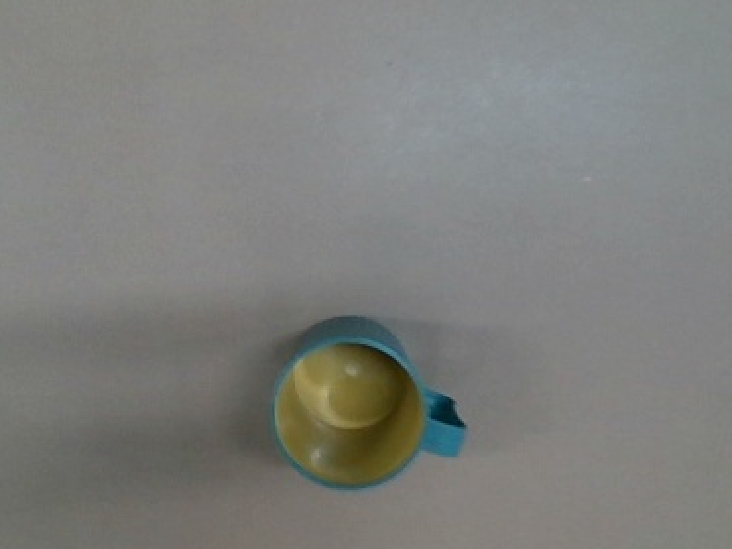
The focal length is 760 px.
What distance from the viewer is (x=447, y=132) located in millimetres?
464

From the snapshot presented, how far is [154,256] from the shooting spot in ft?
1.54

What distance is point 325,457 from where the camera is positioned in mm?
444

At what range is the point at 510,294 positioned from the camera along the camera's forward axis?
0.47m

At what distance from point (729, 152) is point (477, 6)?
0.17 metres

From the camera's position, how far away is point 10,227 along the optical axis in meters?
0.47

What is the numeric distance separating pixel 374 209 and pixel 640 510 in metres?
0.26

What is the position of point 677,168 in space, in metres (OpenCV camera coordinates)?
(0.187, -0.064, 0.465)

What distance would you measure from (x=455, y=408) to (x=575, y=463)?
85 millimetres

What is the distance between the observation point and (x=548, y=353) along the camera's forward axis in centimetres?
47.6

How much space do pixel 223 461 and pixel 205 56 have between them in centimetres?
25.3

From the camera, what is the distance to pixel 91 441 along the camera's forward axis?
48.2 cm

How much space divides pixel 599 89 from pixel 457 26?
0.303 ft

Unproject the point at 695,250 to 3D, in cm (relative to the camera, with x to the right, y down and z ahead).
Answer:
(20.1, -1.4, 47.0)

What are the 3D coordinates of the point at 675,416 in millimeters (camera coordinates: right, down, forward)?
(194, 89, 480)

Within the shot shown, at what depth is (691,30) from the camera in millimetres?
458

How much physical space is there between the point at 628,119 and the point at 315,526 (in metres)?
0.32

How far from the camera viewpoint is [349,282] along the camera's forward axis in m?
0.47
